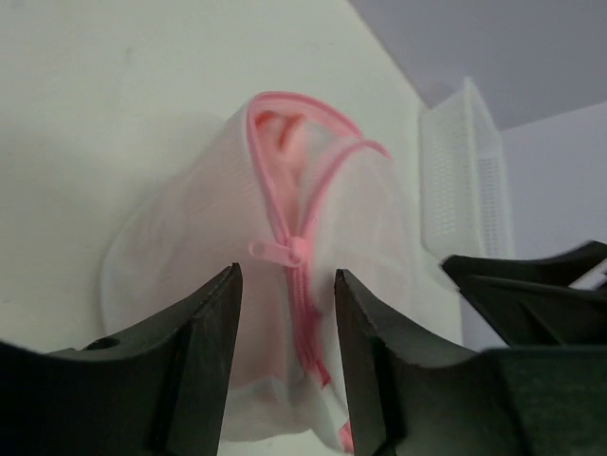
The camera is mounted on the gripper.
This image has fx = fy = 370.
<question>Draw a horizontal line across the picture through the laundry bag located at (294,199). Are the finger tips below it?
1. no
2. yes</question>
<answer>2</answer>
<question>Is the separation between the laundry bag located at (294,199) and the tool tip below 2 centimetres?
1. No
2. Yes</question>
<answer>1</answer>
